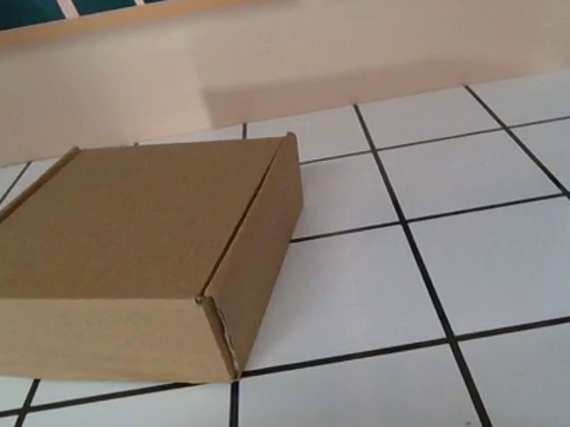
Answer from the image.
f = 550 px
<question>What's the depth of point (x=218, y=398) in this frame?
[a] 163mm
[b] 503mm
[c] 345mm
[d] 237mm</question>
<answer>[d] 237mm</answer>
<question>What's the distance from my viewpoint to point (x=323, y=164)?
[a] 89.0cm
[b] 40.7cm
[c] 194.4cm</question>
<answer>[b] 40.7cm</answer>
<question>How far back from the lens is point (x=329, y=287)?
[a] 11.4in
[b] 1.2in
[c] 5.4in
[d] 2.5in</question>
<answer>[a] 11.4in</answer>
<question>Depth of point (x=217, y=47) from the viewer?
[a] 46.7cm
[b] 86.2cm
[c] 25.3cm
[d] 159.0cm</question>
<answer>[a] 46.7cm</answer>
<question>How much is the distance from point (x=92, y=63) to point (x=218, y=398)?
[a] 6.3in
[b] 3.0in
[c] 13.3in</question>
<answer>[c] 13.3in</answer>
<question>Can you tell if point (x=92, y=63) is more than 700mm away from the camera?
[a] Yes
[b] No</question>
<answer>[b] No</answer>
